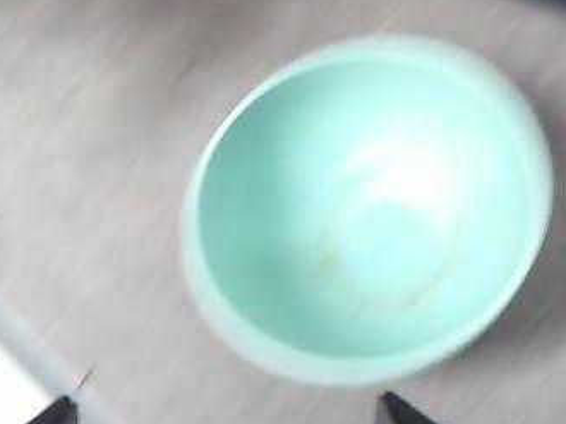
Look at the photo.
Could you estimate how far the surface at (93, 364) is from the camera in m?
0.331
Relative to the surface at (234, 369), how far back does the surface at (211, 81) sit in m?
0.057
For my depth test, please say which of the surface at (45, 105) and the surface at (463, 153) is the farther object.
surface at (45, 105)
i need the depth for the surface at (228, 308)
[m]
0.266
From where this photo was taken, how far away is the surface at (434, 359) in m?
0.241
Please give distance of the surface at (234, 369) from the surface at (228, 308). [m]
0.053
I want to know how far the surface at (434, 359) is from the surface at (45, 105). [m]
0.252
